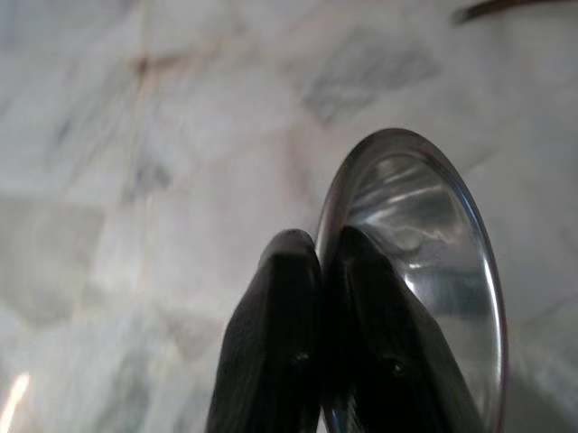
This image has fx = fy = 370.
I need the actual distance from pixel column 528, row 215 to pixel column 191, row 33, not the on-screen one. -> roughly 83 cm
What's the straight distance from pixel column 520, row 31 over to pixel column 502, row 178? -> roughly 32 cm
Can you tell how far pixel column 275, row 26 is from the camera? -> roughly 81 cm
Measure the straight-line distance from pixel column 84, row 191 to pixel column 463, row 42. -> roughly 89 cm
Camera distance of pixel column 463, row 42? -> roughly 79 cm
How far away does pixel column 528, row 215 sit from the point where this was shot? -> roughly 77 cm
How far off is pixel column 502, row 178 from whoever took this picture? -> roughly 77 cm
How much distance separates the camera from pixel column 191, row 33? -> roughly 82 cm
